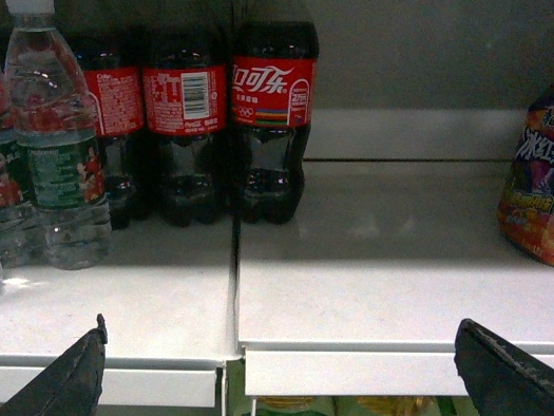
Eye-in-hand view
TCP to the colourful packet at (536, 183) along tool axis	0.269 metres
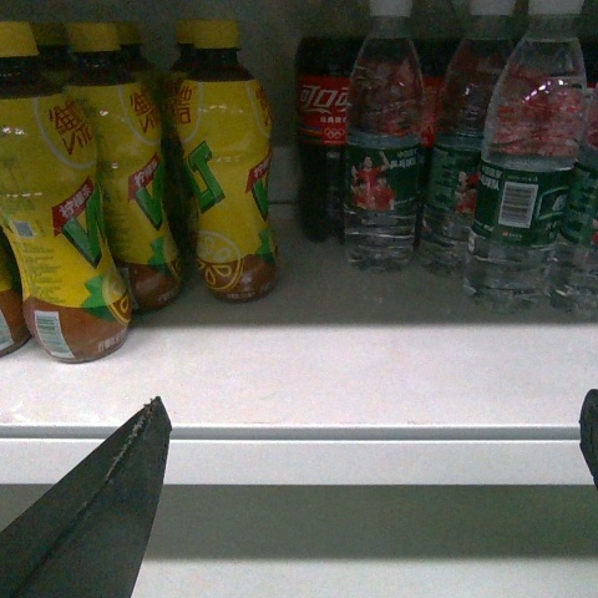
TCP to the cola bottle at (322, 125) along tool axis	0.400 metres
